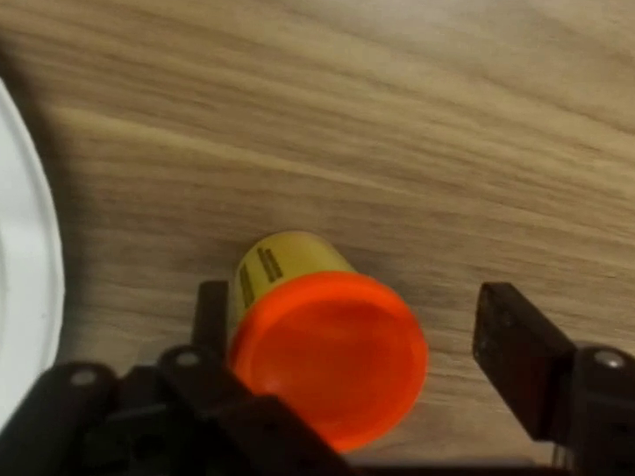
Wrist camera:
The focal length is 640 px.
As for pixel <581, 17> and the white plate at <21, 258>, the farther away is pixel <581, 17>.
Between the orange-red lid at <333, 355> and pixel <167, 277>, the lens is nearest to the orange-red lid at <333, 355>.
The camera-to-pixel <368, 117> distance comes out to twenty centimetres.
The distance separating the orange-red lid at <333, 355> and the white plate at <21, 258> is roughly nine centimetres.
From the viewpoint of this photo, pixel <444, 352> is twenty-four centimetres away.
